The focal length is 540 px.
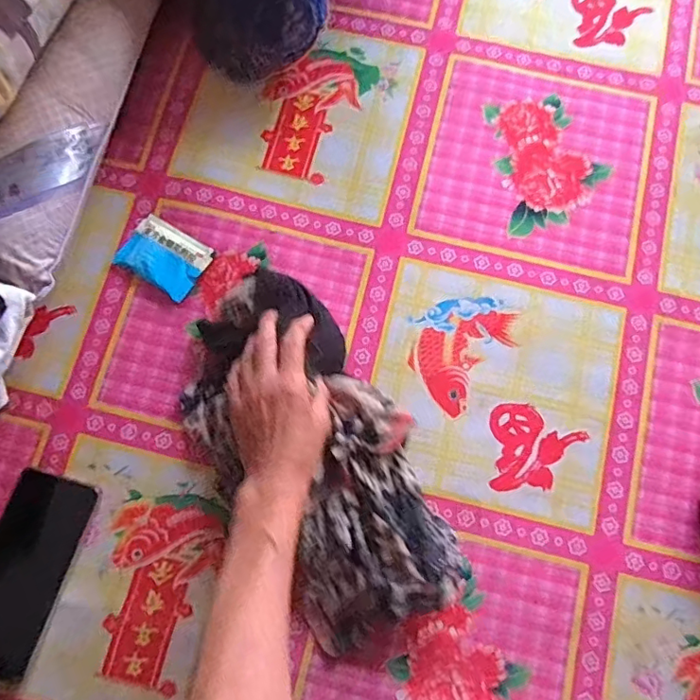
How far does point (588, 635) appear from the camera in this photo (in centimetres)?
47.8

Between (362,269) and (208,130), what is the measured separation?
0.740 ft

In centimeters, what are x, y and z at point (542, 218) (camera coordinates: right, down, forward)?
(20.1, -13.8, 56.3)

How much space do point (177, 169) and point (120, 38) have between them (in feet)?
0.428

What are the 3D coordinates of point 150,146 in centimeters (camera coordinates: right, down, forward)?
(-21.2, -21.7, 57.6)

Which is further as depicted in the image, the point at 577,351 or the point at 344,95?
the point at 344,95

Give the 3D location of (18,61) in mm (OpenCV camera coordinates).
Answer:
(-278, -242, 453)

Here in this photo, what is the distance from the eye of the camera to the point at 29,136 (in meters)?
0.486

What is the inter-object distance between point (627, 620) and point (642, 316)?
0.930 ft

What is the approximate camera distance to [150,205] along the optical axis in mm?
559

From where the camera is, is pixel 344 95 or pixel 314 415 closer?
pixel 314 415

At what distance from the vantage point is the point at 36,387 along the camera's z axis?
0.525 meters

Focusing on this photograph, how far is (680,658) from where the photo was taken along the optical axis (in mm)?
474

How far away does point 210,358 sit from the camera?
516 millimetres

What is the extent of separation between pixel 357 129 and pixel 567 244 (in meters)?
0.254

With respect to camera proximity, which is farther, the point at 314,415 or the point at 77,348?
the point at 77,348

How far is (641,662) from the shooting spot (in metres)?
0.473

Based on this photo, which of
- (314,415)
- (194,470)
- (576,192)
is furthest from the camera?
(576,192)

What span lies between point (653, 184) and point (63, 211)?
23.28 inches

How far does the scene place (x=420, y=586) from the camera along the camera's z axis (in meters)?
0.443

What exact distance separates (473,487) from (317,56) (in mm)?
491

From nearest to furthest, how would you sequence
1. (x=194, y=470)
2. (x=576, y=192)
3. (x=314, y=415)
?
(x=314, y=415) → (x=194, y=470) → (x=576, y=192)

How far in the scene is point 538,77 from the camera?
0.598 metres
